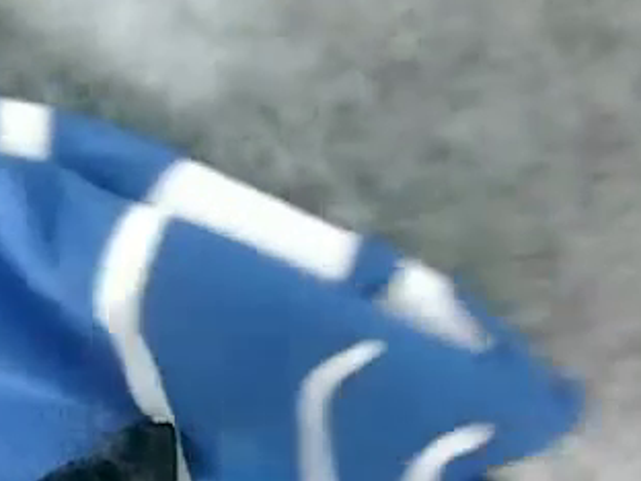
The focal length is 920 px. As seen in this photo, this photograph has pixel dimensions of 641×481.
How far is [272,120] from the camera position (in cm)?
9.9

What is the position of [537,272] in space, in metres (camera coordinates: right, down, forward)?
(0.025, 0.004, 0.111)

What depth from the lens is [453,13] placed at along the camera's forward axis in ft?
0.31

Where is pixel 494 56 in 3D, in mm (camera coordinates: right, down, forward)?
(18, -19, 98)

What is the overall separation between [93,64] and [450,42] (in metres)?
0.04

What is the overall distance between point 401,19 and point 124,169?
32mm

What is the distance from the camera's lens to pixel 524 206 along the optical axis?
10.6 centimetres

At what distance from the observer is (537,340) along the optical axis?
0.375 ft

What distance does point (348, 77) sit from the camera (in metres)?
0.10

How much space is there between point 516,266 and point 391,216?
17mm

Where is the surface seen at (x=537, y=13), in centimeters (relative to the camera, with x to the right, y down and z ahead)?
(2.1, -2.2, 9.6)

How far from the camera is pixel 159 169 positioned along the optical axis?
98 millimetres

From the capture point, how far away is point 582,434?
0.12m

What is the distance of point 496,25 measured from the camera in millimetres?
96

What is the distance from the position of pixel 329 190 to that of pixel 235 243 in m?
0.01

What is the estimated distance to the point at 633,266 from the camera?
111 mm

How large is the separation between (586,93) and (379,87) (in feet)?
0.07
